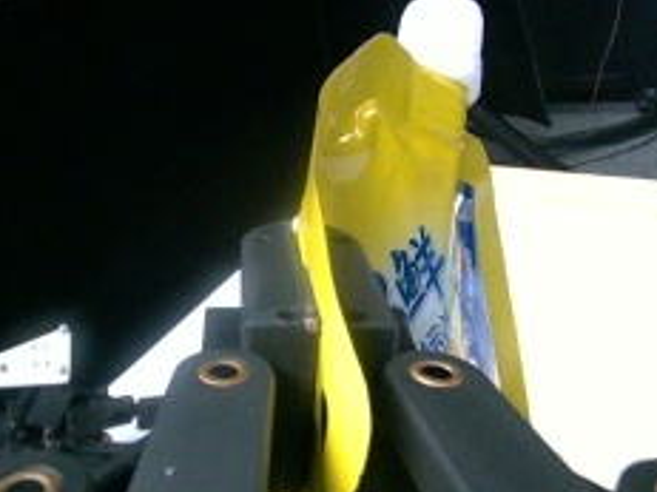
distance camera pixel (268, 72)
[millimeters] No need to be exact. Number only.
1350

Camera-to-pixel (618, 428) range in millimeters? No need to be exact. Number only.
369

From this vantage point, how far off is pixel (627, 66) in millimeters? No need to be exact. Number only.
1697

Tell me how far into the scene pixel (624, 9) sits, measured from the camera. [millimeters] No need to be exact. Number only.
1604

